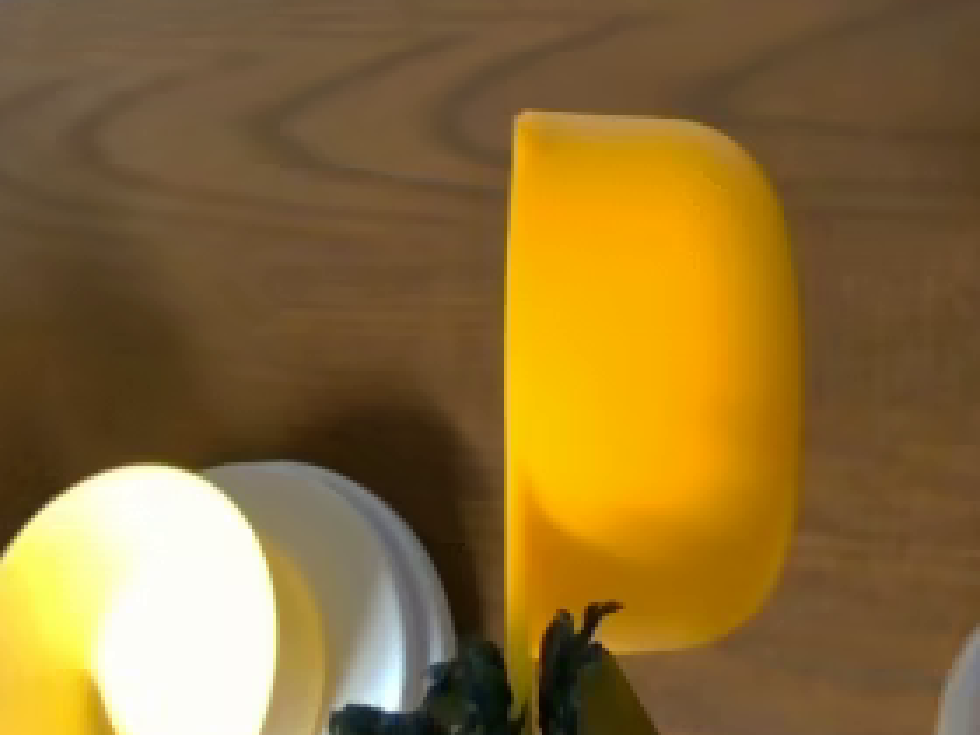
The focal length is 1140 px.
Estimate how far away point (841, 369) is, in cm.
36.1
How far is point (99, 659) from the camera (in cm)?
37.4
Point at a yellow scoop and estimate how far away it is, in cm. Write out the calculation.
Position in the image: (649, 288)
Opposite edges: (652, 120), (652, 649)
Size in the image = 649 - 120 = 529 px
Real size ~ 5.5 cm
Depth = focal length * real size / size in the image = 1140 * 5.5 / 529 = 11.9 cm
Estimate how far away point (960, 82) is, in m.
0.38
